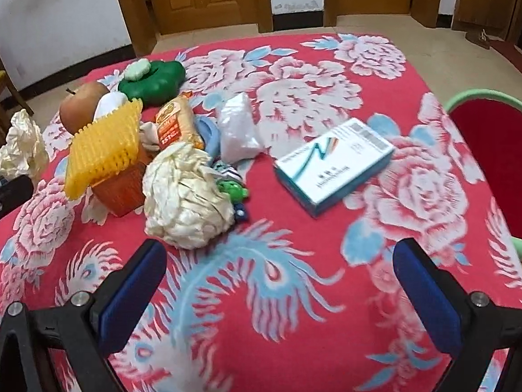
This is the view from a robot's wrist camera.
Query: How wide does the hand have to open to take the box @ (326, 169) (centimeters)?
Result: Somewhere near 5.2 centimeters.
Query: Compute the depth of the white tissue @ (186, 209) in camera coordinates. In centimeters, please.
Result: 15.6 centimeters.
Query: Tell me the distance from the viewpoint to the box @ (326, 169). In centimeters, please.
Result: Looks like 20.2 centimeters.
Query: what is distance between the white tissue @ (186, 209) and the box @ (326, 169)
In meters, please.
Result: About 0.104 meters.
